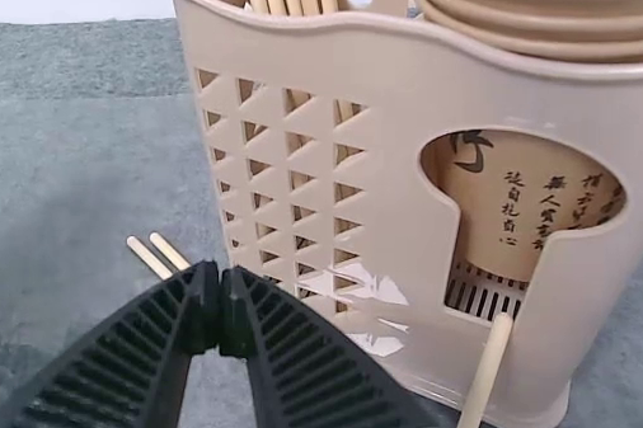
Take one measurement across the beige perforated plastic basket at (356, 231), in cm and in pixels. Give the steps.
Actual span ≈ 13.9 cm
Opposite edges: (181, 30), (627, 278)
Apparent span = √((627 - 181)² + (278 - 30)²) = 510 px
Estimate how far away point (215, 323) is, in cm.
12.3
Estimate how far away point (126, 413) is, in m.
0.084
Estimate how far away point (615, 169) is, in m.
0.128
